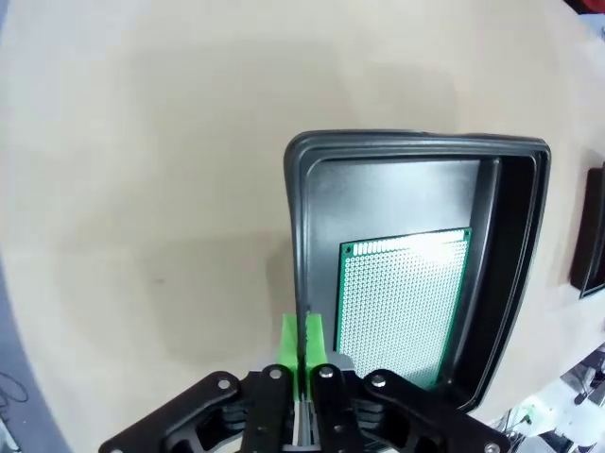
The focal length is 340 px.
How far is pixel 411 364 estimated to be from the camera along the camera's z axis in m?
0.186

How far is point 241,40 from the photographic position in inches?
7.04

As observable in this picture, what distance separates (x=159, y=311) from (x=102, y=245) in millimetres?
56

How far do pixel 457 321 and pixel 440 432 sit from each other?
0.392ft

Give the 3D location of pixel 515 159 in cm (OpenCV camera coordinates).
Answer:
(10.4, -3.5, 14.1)

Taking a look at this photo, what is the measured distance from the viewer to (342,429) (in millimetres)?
80

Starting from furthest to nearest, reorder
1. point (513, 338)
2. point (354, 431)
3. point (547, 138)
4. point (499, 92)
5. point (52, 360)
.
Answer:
point (513, 338), point (547, 138), point (499, 92), point (52, 360), point (354, 431)

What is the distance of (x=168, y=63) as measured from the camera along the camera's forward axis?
0.169 m

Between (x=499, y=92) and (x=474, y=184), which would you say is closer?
(x=474, y=184)

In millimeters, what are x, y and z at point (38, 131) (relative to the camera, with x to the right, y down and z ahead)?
(-156, -58, 152)

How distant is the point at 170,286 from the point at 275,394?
13.2cm

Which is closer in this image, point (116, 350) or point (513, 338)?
point (116, 350)

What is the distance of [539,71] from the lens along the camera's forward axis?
0.263 metres

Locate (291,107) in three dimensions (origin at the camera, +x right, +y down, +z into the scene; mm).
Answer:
(-7, -75, 199)

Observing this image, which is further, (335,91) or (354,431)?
(335,91)

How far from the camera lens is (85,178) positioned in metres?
0.169

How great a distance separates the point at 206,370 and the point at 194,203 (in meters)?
0.121

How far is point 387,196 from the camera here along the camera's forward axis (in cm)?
14.3

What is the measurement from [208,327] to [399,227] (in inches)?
5.65

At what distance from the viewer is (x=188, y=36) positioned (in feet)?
0.552

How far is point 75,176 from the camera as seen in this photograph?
16.7cm

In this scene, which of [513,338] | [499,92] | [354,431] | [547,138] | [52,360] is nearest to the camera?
[354,431]

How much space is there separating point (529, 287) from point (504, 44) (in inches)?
10.49
